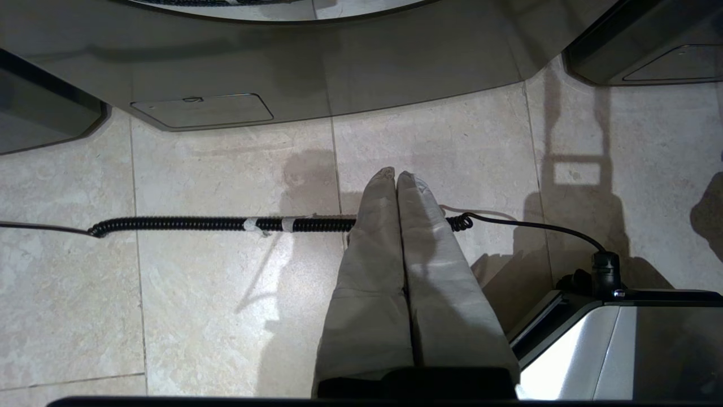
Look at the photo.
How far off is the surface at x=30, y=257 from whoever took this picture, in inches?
23.4
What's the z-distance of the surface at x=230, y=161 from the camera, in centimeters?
60.4
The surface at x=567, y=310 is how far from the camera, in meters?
0.368
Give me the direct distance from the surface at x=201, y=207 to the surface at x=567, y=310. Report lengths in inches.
20.8
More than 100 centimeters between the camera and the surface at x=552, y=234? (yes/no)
No
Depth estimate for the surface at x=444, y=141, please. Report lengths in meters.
0.614
